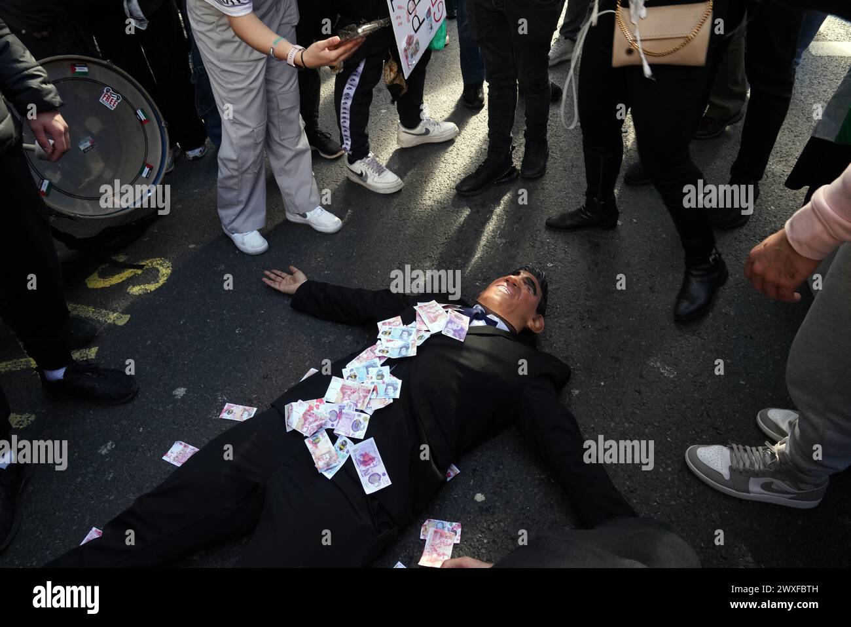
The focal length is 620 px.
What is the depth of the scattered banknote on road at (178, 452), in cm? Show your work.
Edges: (188, 443), (171, 464)
Actual size ≈ 11.9 cm
Size in the image = √((188 − 171)² + (464 − 443)²) = 27 px
Distance = focal length × actual size / size in the image = 620 × 11.9 / 27 = 273.3 cm
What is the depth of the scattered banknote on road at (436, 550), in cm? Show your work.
Edges: (441, 529), (429, 567)
Actual size ≈ 15.6 cm
Size in the image = √((441 − 429)² + (567 − 529)²) = 40 px
Distance = focal length × actual size / size in the image = 620 × 15.6 / 40 = 241.8 cm
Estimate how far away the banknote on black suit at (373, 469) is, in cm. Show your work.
Edges: (359, 442), (379, 490)
Actual size ≈ 19.7 cm
Size in the image = √((379 − 359)² + (490 − 442)²) = 52 px
Distance = focal length × actual size / size in the image = 620 × 19.7 / 52 = 234.9 cm
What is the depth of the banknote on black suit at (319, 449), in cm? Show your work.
Edges: (308, 437), (327, 474)
Actual size ≈ 15.8 cm
Size in the image = √((327 − 308)² + (474 − 437)²) = 42 px
Distance = focal length × actual size / size in the image = 620 × 15.8 / 42 = 233.2 cm
